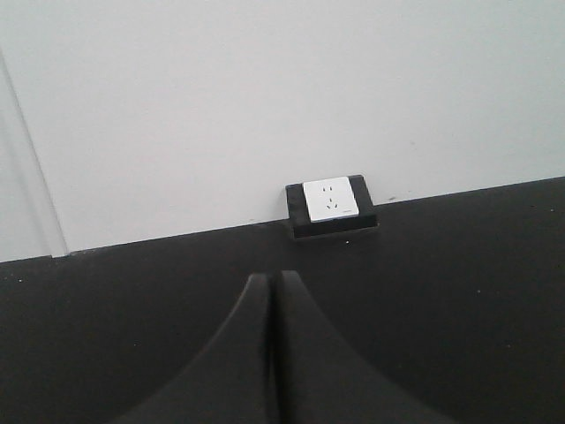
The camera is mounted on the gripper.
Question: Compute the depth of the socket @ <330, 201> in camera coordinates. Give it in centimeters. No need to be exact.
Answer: 76 centimetres.

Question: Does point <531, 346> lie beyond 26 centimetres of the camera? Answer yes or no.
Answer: Yes.

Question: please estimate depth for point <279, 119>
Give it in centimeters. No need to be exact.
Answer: 76 centimetres.

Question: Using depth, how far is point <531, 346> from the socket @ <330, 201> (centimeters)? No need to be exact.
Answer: 38 centimetres.

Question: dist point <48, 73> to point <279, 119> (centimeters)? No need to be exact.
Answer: 38 centimetres.

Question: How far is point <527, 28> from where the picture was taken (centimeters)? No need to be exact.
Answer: 74 centimetres.

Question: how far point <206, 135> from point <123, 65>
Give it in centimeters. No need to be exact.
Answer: 17 centimetres.

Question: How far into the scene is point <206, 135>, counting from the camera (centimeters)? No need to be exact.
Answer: 76 centimetres.

